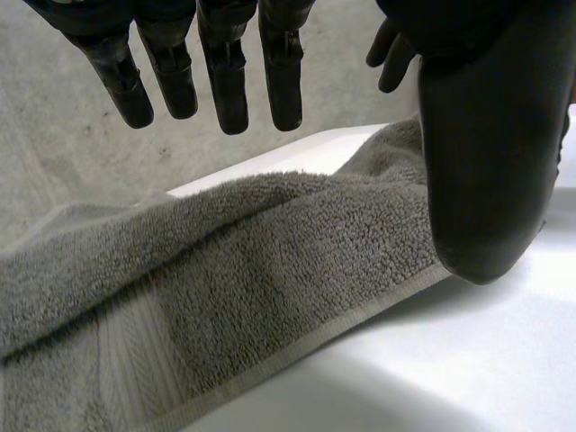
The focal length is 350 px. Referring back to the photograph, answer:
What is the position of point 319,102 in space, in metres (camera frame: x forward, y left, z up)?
(0.938, -0.083, 0.311)

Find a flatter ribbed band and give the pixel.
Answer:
(135, 352)

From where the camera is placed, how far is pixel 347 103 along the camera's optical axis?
1.00 metres

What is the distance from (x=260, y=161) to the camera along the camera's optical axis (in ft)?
2.56

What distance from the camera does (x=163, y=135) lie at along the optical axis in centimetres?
69.0

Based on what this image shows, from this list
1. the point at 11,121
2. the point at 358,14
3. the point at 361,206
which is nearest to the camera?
the point at 361,206

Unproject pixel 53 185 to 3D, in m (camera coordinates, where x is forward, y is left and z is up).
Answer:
(0.584, 0.392, 0.055)

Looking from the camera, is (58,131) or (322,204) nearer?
(322,204)

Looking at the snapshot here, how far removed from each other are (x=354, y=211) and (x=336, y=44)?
0.89m

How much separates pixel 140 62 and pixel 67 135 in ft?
0.62

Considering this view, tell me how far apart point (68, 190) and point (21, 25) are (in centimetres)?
25.6

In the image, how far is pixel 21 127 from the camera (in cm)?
54.9

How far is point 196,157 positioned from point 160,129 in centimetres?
9.0

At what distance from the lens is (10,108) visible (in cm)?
53.8

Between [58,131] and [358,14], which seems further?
[358,14]

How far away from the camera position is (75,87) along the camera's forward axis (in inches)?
23.15

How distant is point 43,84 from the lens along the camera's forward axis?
560 millimetres

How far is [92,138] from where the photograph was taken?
613 mm
